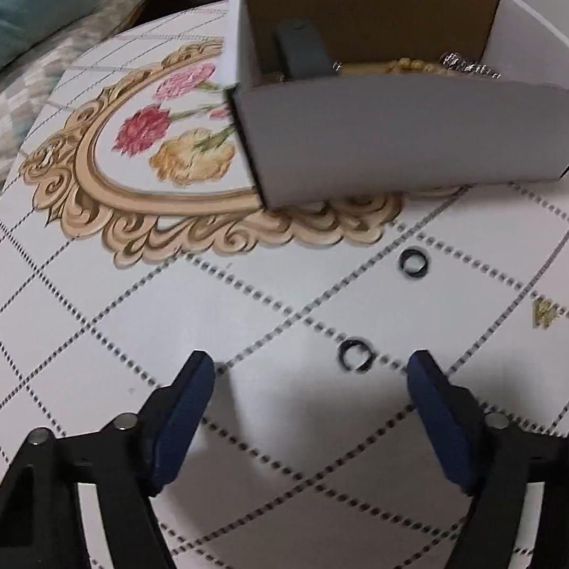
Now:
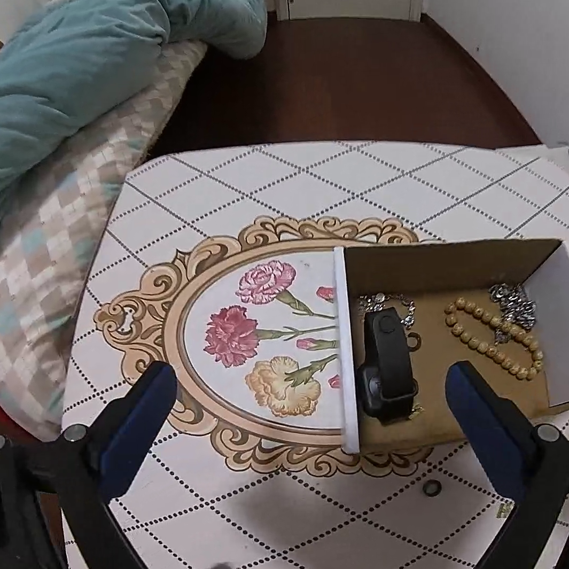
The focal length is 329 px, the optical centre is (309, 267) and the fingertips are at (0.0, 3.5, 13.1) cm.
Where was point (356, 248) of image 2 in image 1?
out of view
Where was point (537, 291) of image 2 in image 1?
[497, 54]
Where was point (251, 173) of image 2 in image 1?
[181, 24]
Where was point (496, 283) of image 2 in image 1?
[446, 51]
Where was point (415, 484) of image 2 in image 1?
[385, 257]
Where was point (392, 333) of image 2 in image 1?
[304, 28]
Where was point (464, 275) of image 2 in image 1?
[406, 42]
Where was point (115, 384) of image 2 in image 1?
[24, 217]
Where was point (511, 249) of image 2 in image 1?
out of view
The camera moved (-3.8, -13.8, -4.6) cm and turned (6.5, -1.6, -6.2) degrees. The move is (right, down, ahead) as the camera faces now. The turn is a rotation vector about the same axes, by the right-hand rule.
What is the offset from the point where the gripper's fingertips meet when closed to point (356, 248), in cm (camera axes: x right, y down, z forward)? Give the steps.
Match in image 1: out of view, so can't triangulate
Depth ≈ 19.9 cm
Right of the camera = (x − centre x) × depth ÷ focal length = (356 − 309) × 19.9 ÷ 329 = 2.8 cm
Down from the camera = (y − centre y) × depth ÷ focal length = (248 − 267) × 19.9 ÷ 329 = -1.1 cm
From the fingertips = (right, down, depth) − fingertips = (2.8, -1.1, 19.9) − (0.0, 3.5, 13.1) = (2.8, -4.6, 6.8) cm
Is that point where the fingertips would close? no
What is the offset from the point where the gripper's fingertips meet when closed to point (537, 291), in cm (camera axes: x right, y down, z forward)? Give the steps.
Match in image 1: (497, 54)
Lens distortion: too large to triangulate
Depth ≈ 23.1 cm
Right of the camera ≈ 19.5 cm
Down from the camera ≈ 2.1 cm
From the fingertips = (right, down, depth) − fingertips = (19.5, 2.1, 23.1) − (0.0, 3.5, 13.1) = (19.5, -1.4, 10.0) cm
Is that point where the fingertips would close? no
